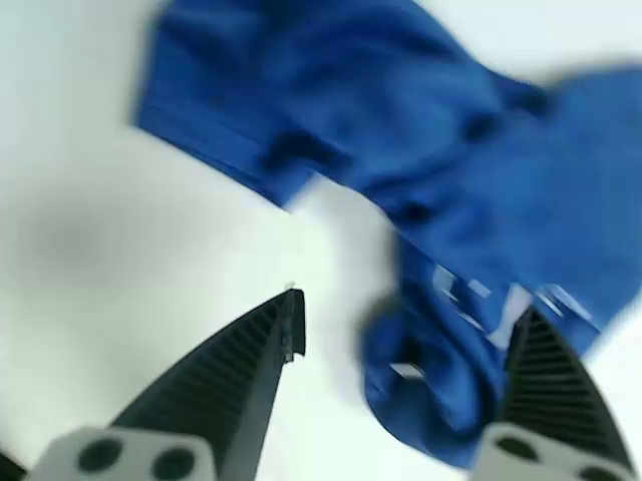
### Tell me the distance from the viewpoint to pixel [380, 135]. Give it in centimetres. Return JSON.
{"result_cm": 21.1}

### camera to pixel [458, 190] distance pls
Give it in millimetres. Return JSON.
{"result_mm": 217}

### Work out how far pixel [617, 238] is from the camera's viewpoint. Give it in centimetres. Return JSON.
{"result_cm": 23.8}

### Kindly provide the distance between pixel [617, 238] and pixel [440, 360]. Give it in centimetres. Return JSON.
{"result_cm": 11.3}

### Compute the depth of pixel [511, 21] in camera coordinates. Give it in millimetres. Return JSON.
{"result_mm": 218}

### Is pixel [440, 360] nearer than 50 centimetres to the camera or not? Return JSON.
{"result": true}

